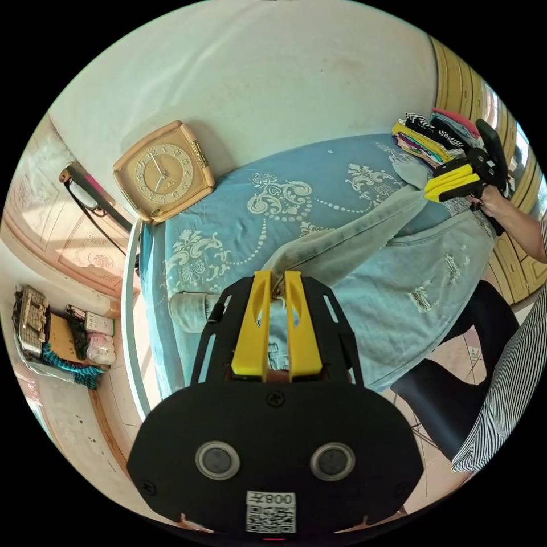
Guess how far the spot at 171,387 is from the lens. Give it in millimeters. Roughly 406mm
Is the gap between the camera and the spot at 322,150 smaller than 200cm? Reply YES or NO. YES
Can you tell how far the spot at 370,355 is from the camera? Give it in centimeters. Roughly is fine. Roughly 36cm
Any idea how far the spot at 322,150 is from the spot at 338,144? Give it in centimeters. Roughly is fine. Roughly 17cm
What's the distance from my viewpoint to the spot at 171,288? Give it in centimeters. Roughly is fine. Roughly 56cm
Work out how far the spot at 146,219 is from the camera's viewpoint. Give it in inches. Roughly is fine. Roughly 27in
